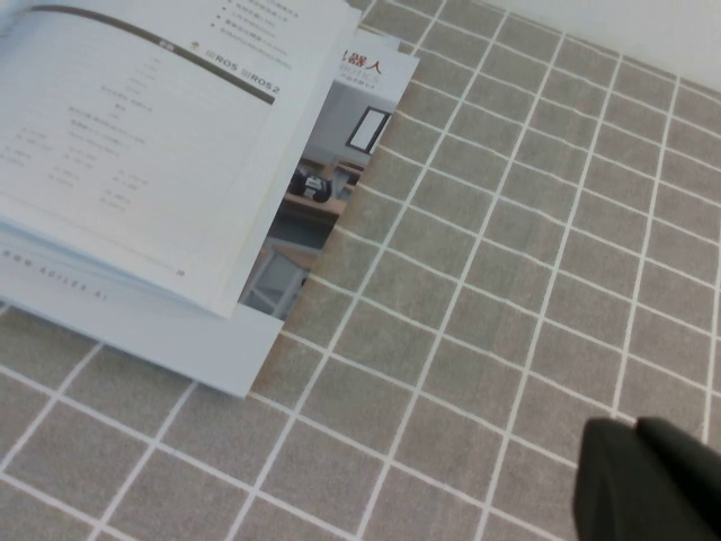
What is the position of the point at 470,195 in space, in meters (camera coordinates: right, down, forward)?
(0.070, -0.056, 0.426)

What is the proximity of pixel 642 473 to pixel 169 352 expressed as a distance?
0.818 feet

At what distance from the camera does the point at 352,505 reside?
0.972 ft

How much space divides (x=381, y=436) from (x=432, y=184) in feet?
0.57

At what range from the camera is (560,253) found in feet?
1.35

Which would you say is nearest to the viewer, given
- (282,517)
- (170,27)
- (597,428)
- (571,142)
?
(597,428)

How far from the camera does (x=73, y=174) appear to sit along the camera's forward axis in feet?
1.05

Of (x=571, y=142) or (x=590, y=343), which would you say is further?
(x=571, y=142)

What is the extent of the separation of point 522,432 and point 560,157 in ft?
0.70

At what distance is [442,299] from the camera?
0.37 meters

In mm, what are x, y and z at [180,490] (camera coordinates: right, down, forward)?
(-74, 85, 286)

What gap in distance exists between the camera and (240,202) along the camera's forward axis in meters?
0.35

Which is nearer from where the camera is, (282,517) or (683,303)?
(282,517)

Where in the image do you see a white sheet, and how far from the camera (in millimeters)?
[170, 339], 314 millimeters

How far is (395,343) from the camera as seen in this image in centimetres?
34.9

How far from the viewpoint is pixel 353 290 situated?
364mm

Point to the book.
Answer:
(136, 148)

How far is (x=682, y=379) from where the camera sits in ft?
1.22

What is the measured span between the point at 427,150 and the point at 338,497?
0.24 m
